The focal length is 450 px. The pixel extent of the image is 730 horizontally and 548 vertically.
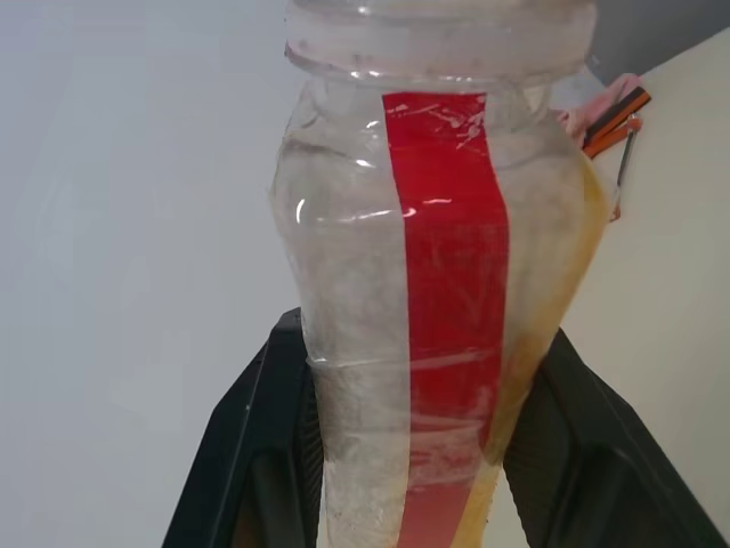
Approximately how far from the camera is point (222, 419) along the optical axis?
6.3 cm

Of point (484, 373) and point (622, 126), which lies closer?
point (484, 373)

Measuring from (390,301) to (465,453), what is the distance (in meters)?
0.033

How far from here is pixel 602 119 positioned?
626mm

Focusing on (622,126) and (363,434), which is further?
(622,126)

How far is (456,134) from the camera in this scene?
0.062m

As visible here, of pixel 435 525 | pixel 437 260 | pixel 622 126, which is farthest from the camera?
pixel 622 126

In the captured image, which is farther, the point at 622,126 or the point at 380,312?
the point at 622,126

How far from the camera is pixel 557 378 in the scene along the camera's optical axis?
6.6cm

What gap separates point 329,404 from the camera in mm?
74

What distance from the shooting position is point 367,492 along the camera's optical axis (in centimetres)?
8.4

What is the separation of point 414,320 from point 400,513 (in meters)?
0.047

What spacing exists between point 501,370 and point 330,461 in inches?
1.50

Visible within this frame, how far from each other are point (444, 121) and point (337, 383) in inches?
1.64

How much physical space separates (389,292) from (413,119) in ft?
0.079

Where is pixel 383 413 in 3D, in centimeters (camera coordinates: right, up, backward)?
(0.3, -2.2, -7.1)

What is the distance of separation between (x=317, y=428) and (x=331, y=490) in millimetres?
21

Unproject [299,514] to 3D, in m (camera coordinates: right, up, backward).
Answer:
(-0.010, -0.035, -0.066)

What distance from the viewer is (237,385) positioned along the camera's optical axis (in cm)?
6.7

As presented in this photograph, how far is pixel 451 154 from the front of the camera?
6.1 centimetres

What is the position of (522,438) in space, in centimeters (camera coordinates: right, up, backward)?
(2.6, -2.7, -7.4)

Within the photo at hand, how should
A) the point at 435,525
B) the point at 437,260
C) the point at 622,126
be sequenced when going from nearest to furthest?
the point at 437,260 < the point at 435,525 < the point at 622,126

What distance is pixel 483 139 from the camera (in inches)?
2.40
